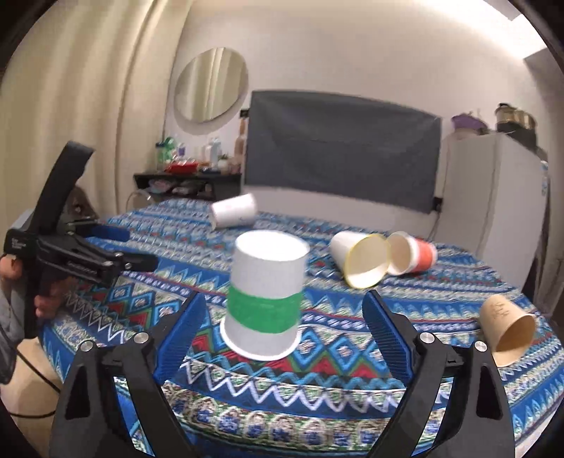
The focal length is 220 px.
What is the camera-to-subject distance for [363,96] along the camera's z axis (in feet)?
3.261

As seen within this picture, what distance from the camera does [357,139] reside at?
42.12 inches

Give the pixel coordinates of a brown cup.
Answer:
(507, 328)

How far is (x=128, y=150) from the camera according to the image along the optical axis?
1005 millimetres

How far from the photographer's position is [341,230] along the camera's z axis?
1.788 ft

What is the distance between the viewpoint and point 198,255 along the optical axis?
1.075ft

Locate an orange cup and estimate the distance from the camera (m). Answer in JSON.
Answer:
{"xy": [412, 253], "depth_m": 0.292}

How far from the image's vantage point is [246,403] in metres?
0.114

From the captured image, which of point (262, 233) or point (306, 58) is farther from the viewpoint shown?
point (306, 58)

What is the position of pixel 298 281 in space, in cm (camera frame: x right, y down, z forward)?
(1.2, 3.3, 15.0)

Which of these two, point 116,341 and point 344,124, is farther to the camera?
point 344,124

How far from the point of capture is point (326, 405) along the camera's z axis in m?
0.117

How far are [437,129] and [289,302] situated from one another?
137.8 cm

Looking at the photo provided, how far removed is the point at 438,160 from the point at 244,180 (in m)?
1.199

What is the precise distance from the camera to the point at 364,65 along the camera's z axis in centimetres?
92.7

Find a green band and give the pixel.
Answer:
(264, 302)

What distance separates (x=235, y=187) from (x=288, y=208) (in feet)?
1.109

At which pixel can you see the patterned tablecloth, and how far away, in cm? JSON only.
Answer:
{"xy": [335, 387], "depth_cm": 13.1}

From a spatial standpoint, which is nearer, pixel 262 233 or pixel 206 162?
pixel 262 233

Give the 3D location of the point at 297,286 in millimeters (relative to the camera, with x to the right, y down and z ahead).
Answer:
(12, 37, 152)

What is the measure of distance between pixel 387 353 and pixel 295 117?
49.87 inches

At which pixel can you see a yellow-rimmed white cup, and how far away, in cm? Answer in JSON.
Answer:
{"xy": [359, 257], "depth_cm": 28.1}
